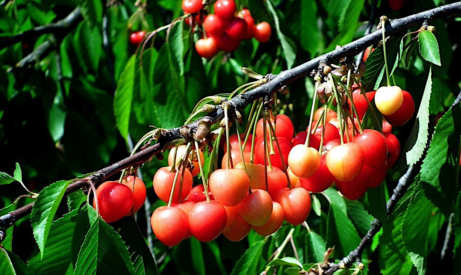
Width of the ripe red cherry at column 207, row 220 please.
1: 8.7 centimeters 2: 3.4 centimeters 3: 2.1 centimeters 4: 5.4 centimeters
3: 2.1 centimeters
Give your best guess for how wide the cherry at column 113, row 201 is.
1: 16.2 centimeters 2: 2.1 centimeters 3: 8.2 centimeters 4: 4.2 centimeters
2: 2.1 centimeters
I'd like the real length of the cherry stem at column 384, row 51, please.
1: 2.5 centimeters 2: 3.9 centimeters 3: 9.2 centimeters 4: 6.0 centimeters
2: 3.9 centimeters
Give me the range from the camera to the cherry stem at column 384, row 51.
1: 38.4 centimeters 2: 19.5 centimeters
1: 38.4 centimeters
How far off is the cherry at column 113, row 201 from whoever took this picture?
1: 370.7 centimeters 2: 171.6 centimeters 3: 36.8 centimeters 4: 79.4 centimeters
3: 36.8 centimeters
